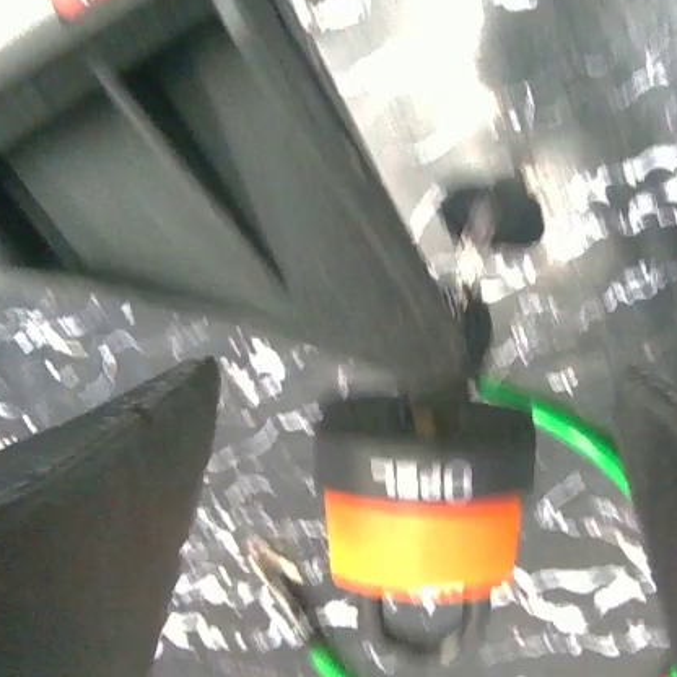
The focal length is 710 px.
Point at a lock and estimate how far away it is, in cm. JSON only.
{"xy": [423, 464], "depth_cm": 13.9}
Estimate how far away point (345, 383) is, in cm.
46.2
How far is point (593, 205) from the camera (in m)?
0.390
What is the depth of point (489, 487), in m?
0.143
